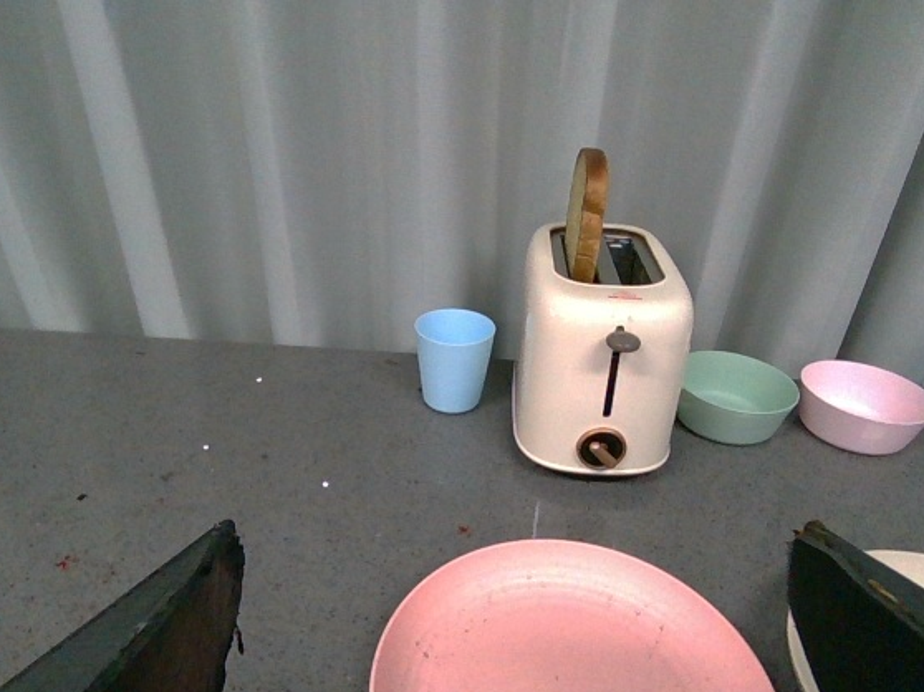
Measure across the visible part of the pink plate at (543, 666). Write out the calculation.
Real span: about 22.5 cm
Edges: (373, 667), (760, 667)
Span in the image = 760 - 373 = 387 px
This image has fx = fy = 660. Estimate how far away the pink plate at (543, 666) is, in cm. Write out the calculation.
Distance from the camera = focal length * real span / span in the image = 660 * 22.5 / 387 = 38.4 cm
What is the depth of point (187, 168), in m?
0.69
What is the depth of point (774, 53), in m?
0.56
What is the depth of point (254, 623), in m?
0.43
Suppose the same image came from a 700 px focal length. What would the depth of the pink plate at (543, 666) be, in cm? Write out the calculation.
Distance from the camera = focal length * real span / span in the image = 700 * 22.5 / 387 = 40.7 cm
